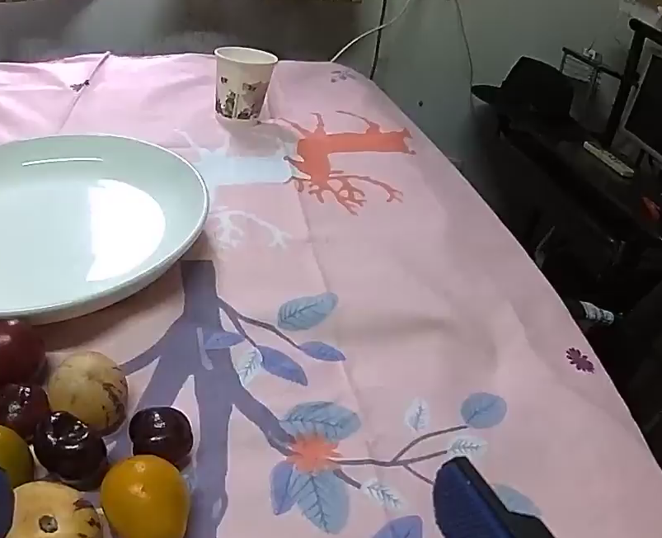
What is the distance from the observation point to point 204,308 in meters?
0.32

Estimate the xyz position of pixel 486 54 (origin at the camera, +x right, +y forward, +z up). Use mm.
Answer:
(476, 1343, 620)

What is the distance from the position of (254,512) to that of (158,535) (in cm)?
5.1

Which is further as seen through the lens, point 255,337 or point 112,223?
point 112,223

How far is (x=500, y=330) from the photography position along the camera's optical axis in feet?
1.15

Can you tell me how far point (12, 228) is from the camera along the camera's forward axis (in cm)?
34.0

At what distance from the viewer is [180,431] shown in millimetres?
221

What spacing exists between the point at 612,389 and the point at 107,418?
336 millimetres

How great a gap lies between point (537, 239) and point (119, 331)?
3.895 ft

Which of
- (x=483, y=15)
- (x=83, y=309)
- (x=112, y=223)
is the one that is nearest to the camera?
(x=83, y=309)

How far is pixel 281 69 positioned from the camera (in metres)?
0.77

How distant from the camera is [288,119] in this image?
1.962 feet

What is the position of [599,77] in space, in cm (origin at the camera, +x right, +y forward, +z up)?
(81.6, 127.3, 56.8)

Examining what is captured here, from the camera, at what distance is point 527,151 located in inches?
45.84

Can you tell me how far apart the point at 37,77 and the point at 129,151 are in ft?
1.21

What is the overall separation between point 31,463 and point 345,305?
21.9 centimetres

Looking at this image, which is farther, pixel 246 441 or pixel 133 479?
pixel 246 441

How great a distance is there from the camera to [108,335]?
0.28 m

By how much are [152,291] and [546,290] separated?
0.32 m

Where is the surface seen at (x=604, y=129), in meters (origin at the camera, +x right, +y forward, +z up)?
(0.892, 1.414, 0.454)

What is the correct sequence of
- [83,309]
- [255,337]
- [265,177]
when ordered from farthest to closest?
[265,177] → [255,337] → [83,309]

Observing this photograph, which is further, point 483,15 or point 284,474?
point 483,15

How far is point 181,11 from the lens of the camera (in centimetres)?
111.7
